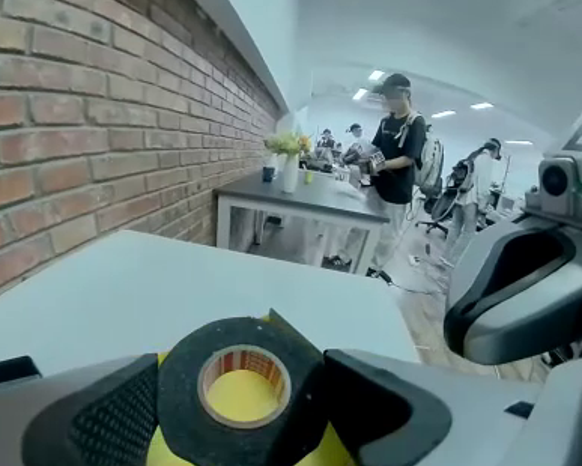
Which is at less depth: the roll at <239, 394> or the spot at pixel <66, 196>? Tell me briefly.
The roll at <239, 394> is the nearer one.
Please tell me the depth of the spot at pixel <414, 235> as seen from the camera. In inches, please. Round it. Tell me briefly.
Approximately 144 in.
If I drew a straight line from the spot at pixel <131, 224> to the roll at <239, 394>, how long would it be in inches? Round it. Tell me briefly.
Close to 20 in.
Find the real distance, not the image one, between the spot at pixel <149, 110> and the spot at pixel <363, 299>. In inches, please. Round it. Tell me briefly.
I'd say 26 in.
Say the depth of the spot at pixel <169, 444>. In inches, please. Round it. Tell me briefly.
Its depth is about 2 in.
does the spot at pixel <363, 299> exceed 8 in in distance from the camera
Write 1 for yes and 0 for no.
1
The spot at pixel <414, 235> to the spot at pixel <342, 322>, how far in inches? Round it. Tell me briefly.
About 153 in.
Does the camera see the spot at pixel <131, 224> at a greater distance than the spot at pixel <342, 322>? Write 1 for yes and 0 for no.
1
